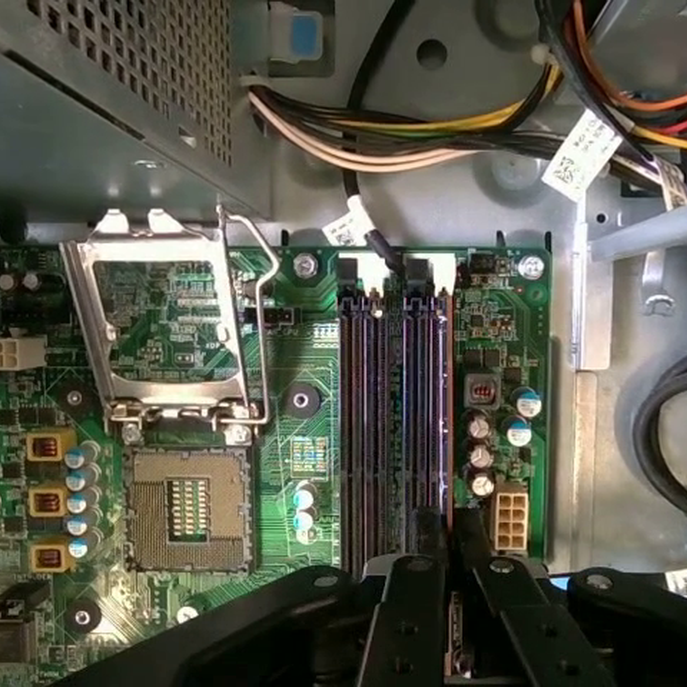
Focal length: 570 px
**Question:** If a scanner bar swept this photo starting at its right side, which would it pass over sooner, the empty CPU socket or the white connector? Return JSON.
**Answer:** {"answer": "the white connector"}

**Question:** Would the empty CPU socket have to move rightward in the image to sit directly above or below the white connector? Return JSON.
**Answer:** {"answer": "yes"}

